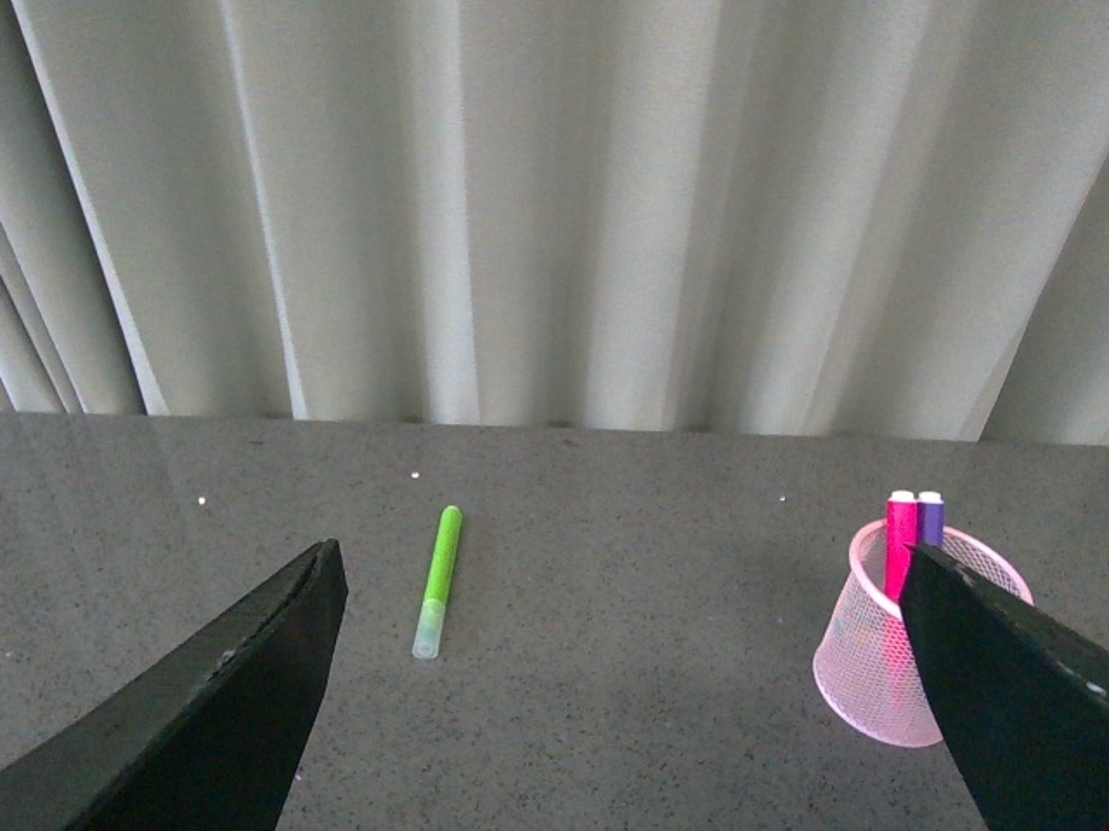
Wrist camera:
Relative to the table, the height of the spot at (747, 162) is 25 centimetres.
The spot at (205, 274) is 13 centimetres above the table.
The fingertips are 28 centimetres off the table.
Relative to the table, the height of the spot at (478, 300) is 13 centimetres.
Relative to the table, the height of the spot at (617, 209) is 21 centimetres.
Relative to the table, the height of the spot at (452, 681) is 0 centimetres.
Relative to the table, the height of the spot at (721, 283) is 14 centimetres.
